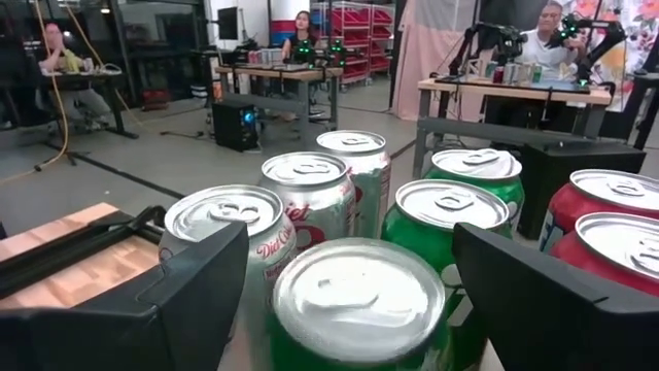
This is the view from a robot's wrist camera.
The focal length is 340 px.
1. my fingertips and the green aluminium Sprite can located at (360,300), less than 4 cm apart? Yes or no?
Yes.
